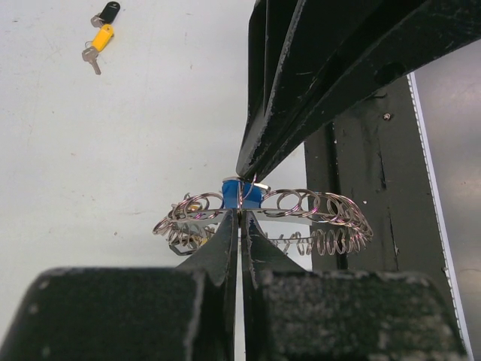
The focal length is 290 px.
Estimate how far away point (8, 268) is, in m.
0.368
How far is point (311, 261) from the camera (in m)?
0.360
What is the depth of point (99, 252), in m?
0.371
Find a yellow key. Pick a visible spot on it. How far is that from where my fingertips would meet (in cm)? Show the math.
Where the fingertips would meet: pixel (239, 217), depth ≈ 14.9 cm
Yellow key: pixel (106, 33), depth ≈ 46.1 cm
Forward = object depth - fingertip depth = 46.1 - 14.9 = 31.2 cm
Right of the fingertips ≈ -21.5 cm
Down from the fingertips ≈ -25.4 cm
Total distance = √(forward² + right² + down²) = √(31.2² + (-21.5)² + (-25.4)²) = 45.6 cm
